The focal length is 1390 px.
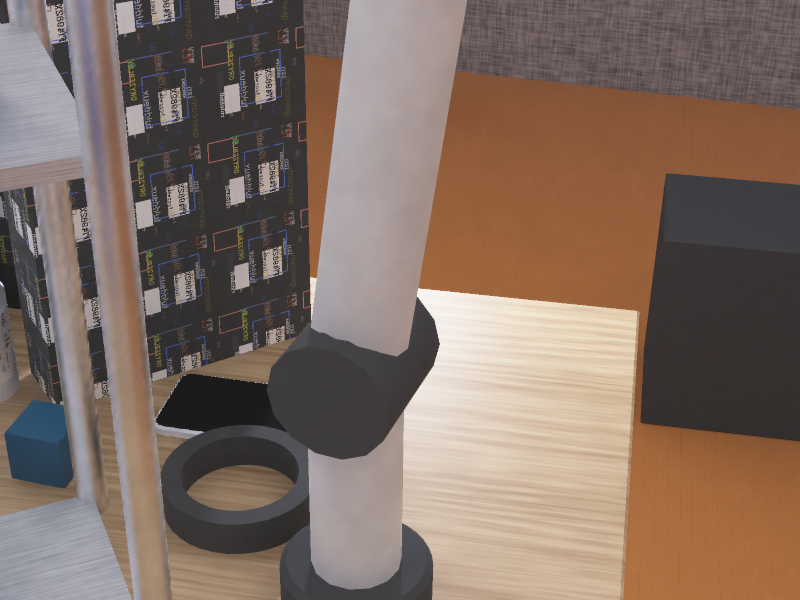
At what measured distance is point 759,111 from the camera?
3123 millimetres

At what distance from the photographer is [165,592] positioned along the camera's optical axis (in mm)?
721

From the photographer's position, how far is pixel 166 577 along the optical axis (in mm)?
717

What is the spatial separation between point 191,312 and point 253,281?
0.05 m

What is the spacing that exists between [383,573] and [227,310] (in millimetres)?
303

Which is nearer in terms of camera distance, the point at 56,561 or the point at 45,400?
the point at 56,561

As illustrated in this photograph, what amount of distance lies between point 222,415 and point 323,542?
216mm

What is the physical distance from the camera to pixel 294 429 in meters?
0.73

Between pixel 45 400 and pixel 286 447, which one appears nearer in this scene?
pixel 286 447

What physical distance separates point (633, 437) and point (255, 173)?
1.23 m

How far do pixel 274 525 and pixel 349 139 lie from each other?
310 millimetres

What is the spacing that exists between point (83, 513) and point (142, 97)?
0.890ft

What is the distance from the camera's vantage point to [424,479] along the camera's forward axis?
0.93 meters

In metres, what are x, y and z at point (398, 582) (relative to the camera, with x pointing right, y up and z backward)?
(-0.001, -0.162, -0.794)

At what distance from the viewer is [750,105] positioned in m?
3.15

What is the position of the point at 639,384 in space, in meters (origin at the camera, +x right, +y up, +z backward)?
(0.381, -0.134, -2.206)

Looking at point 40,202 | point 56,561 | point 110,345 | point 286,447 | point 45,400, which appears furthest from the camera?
point 45,400

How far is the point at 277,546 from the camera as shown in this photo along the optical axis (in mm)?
870

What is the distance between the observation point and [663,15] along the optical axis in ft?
10.19

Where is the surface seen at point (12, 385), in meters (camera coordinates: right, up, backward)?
(-0.280, -0.062, -1.001)

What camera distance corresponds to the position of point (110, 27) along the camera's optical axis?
0.56m

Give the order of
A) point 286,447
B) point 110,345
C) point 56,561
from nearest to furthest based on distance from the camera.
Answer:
point 110,345
point 56,561
point 286,447

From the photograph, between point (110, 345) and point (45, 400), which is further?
point (45, 400)
